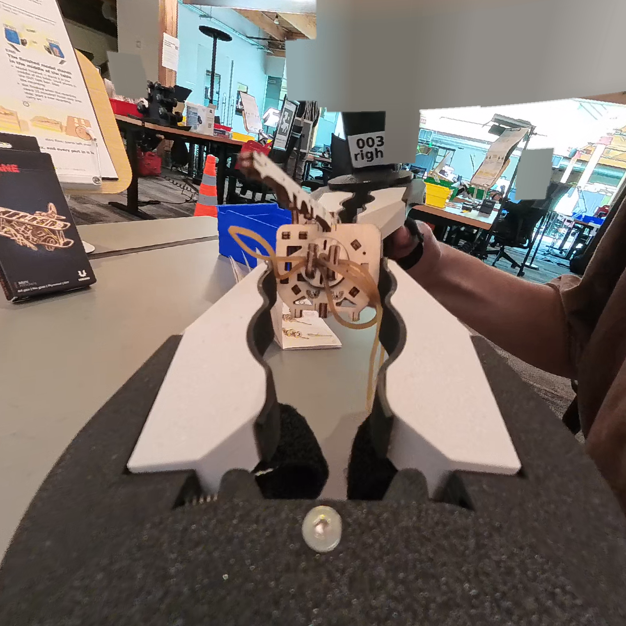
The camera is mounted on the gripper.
If you measured straight from the strip @ [283, 182] to the leaflet @ [305, 335] with a ruler, what would you get? No need to be exact.
377 millimeters.
how far away is the black kit box @ [25, 221] from the camera in this shot
No need to be exact.
428 millimeters.
Please report the distance between the lens and the spot at [30, 370]. No need to be exact.
336 millimeters.
